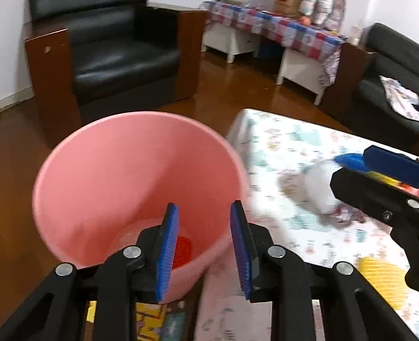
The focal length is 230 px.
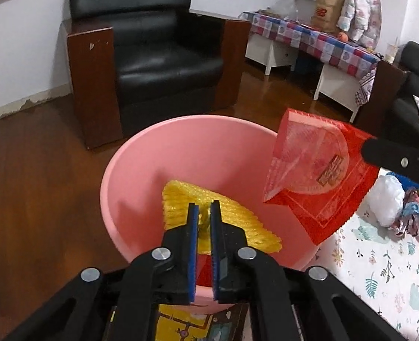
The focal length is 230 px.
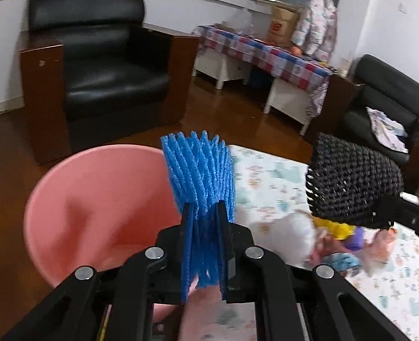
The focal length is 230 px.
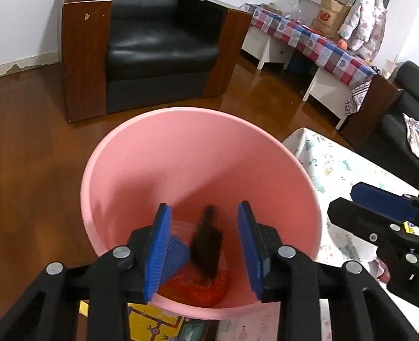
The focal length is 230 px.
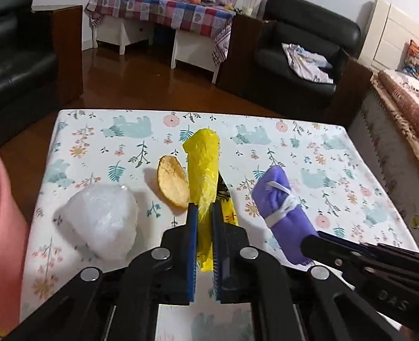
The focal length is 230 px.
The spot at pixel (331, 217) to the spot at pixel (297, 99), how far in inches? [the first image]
59.6 inches
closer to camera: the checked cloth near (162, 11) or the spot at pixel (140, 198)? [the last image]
the spot at pixel (140, 198)
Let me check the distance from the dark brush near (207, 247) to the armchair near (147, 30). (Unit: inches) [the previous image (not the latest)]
41.1 inches
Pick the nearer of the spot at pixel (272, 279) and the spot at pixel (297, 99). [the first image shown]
the spot at pixel (272, 279)
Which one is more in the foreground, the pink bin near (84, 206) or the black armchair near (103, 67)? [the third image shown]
the pink bin
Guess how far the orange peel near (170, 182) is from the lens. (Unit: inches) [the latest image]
9.6 inches
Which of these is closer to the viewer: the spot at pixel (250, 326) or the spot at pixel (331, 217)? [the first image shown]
the spot at pixel (250, 326)
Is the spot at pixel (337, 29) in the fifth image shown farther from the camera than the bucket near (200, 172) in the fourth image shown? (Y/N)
Y
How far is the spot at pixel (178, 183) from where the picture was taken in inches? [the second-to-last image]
13.2 inches
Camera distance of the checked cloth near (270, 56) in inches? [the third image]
60.2 inches
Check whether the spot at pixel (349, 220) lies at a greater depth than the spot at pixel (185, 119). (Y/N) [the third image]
N
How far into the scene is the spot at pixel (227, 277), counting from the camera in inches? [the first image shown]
8.5 inches
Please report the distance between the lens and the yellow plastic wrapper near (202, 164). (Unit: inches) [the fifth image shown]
5.7 inches
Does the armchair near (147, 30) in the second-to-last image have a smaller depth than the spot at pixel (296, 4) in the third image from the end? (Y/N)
Y
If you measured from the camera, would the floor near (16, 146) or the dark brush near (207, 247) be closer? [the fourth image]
the dark brush
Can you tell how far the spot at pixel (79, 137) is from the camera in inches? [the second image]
40.6 inches
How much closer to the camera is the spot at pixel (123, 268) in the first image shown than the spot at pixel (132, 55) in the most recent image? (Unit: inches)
65.0 inches
